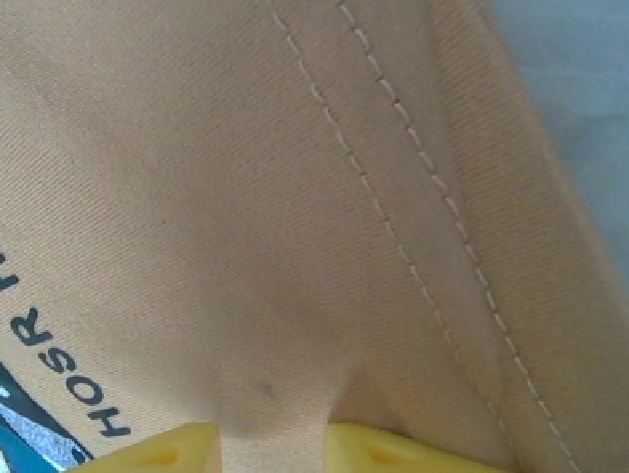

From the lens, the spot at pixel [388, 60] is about 6.4 cm away.
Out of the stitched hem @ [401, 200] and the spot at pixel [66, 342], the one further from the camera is the spot at pixel [66, 342].
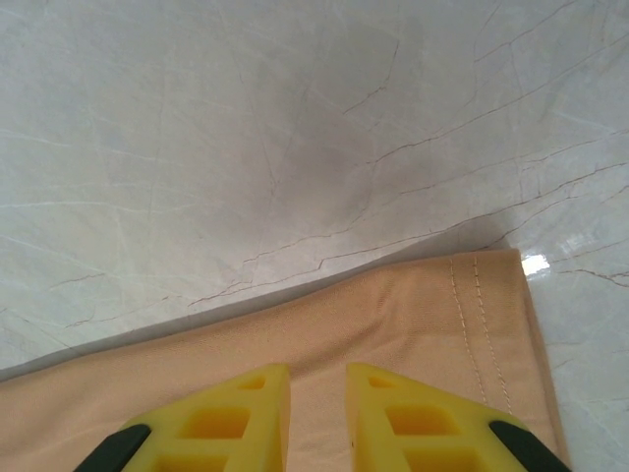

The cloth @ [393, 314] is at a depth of 12.7 cm.
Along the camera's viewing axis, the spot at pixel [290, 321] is 13.2 cm out.
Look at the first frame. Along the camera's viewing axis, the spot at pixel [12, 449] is 12.4 cm out.
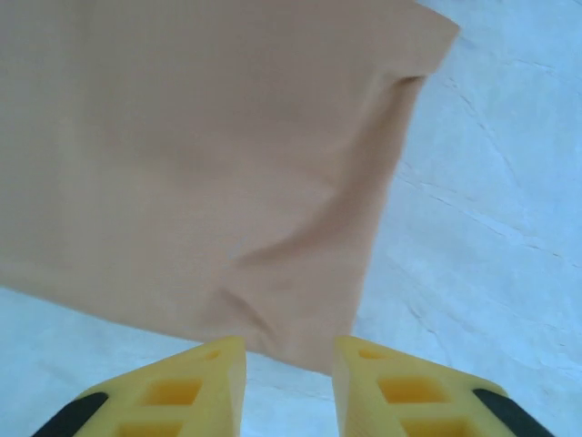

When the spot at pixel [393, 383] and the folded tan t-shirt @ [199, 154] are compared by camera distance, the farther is the folded tan t-shirt @ [199, 154].
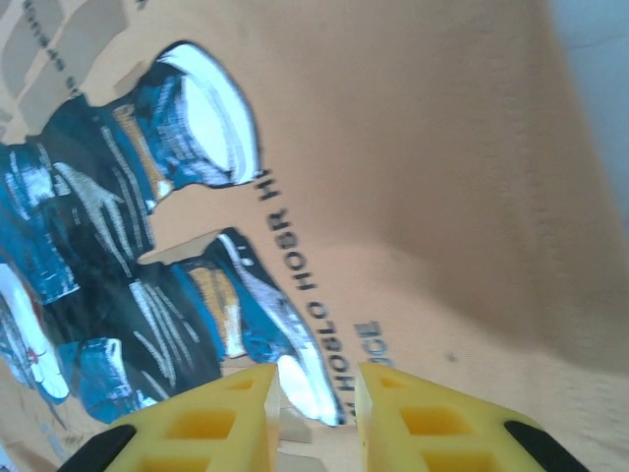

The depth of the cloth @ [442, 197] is 9.6 cm.
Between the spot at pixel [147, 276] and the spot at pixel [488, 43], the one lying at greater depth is the spot at pixel [147, 276].
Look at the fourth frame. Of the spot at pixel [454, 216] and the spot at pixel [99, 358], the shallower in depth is the spot at pixel [454, 216].
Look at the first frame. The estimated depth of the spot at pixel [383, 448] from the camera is 8.2 cm.
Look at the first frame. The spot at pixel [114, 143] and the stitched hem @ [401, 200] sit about 3.8 cm from each other.
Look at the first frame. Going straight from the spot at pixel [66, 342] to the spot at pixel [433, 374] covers 6.0 cm.
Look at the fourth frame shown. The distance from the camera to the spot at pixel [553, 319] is 9.1 cm.
